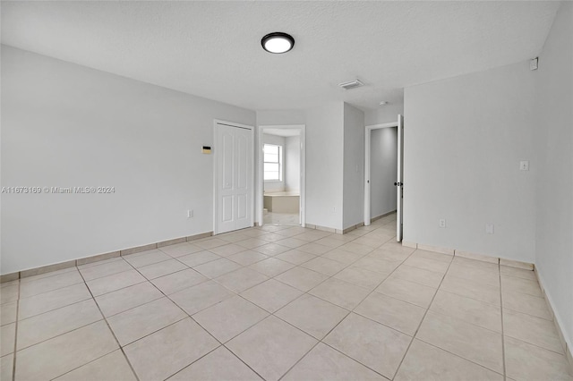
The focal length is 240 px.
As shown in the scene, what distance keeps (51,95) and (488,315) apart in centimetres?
503

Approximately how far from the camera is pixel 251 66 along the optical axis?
310cm

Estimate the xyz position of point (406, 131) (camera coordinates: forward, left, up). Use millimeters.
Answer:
(3820, -1869, 931)

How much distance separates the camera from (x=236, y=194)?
505 cm

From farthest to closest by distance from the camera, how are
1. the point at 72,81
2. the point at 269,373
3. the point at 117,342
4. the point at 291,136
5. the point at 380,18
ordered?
the point at 291,136 > the point at 72,81 > the point at 380,18 > the point at 117,342 > the point at 269,373

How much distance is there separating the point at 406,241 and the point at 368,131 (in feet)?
8.44

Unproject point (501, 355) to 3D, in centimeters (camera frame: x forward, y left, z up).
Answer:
(158, -140, -107)

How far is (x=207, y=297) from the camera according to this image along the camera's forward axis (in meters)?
2.33

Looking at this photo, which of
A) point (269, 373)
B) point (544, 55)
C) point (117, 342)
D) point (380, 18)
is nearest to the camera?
point (269, 373)

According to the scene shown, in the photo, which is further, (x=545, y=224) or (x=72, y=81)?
(x=72, y=81)

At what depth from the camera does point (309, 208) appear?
5281 millimetres

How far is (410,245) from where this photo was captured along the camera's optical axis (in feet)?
12.7

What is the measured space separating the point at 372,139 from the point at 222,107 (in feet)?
11.5

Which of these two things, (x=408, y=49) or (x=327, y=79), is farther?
(x=327, y=79)

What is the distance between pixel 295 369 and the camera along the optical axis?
1469 mm

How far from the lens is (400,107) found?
15.6 ft

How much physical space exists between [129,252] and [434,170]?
4641mm

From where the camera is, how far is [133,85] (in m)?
3.53

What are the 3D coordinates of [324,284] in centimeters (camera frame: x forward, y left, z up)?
(257, -40, -99)

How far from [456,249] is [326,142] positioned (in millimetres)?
2837

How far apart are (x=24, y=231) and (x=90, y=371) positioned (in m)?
2.31

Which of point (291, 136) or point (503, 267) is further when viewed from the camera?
point (291, 136)

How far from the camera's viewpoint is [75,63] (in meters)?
3.03
